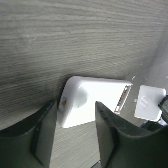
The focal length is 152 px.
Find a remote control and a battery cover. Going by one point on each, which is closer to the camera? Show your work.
Remote control: pixel (88, 95), depth ≈ 16.4 cm
Battery cover: pixel (149, 103), depth ≈ 21.1 cm
Compare the depths: 16.4 < 21.1
Closer to the camera: remote control
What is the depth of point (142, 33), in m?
0.218
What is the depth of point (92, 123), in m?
0.229
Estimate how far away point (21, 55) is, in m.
0.107
